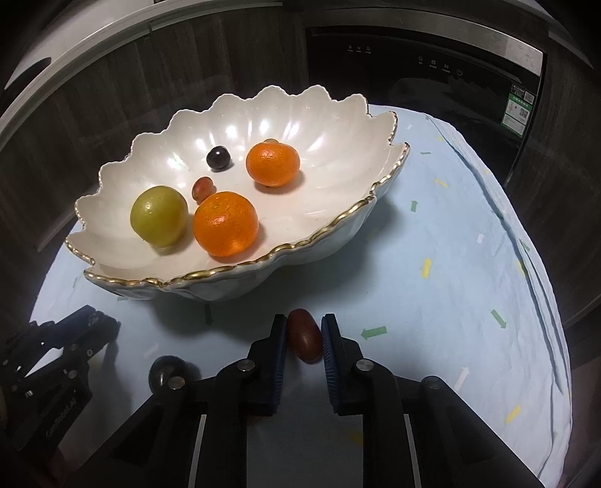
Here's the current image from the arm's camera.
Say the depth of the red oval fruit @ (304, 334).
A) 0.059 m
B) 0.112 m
B
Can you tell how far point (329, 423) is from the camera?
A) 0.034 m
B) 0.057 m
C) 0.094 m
C
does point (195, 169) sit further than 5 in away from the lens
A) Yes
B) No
A
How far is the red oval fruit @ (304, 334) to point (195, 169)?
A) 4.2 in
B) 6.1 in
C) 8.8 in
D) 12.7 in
C
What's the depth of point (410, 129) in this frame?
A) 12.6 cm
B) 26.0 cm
B
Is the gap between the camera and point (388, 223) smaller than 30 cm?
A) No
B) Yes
B
